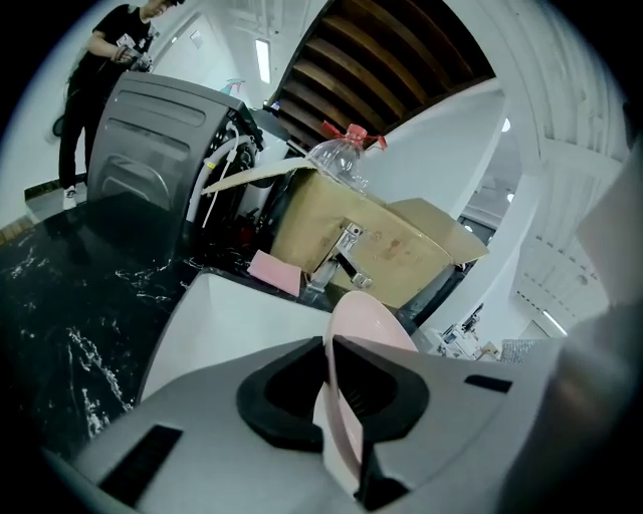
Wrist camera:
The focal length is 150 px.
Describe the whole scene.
A gripper is holding a pink, rounded, dish-like object over a white basin set in a black marbled counter. Behind it are an open box, a clear plastic container with red parts and a large grey machine or panel. A person dressed in black stands at the upper left in a bright, white-walled room.
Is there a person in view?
Yes, at the upper left.
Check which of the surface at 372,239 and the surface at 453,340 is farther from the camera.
The surface at 453,340 is farther.
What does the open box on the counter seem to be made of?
Brown cardboard
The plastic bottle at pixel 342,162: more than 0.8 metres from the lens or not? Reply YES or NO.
NO
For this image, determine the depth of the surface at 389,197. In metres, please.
Maybe 1.168 metres.
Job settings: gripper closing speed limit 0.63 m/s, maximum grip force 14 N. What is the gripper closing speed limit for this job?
0.63 m/s
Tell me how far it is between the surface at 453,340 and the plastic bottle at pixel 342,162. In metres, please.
About 1.414 metres.
